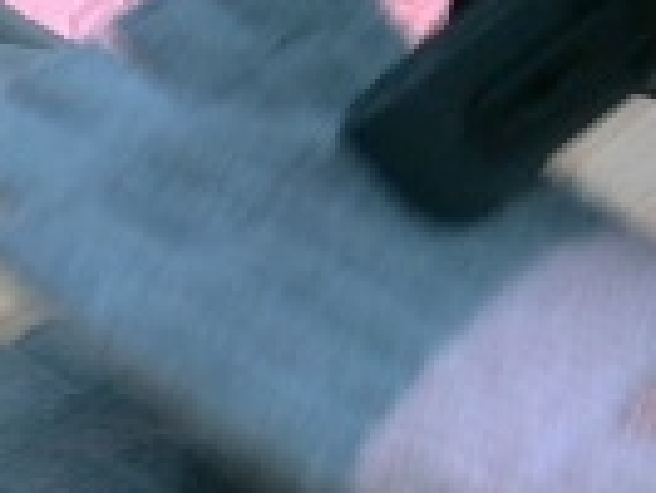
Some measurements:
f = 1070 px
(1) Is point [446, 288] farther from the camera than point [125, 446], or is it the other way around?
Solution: Point [125, 446].
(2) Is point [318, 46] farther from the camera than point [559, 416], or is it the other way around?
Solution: Point [318, 46].
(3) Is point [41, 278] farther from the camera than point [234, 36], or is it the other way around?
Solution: Point [234, 36].
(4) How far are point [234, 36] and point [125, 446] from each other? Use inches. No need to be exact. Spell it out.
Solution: Three inches.
